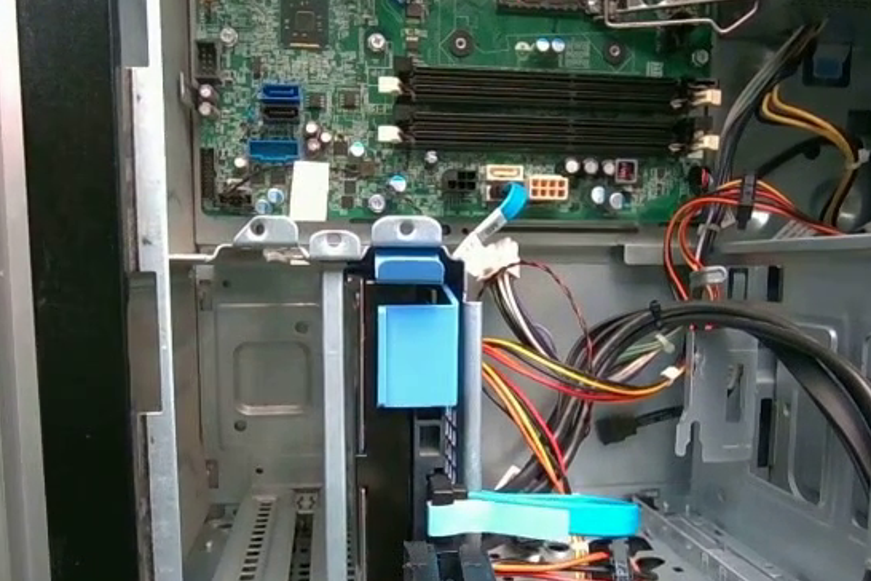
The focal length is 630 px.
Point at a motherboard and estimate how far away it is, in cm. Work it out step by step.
Location: (407, 75)
Edge pixels: (193, 83), (710, 83)
Span in pixels = 710 - 193 = 517 px
Real span ≈ 23.5 cm
Depth = focal length × real span / span in pixels = 630 × 23.5 / 517 = 28.6 cm
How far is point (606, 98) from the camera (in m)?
0.29
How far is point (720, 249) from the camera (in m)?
0.29
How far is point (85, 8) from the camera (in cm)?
12.7
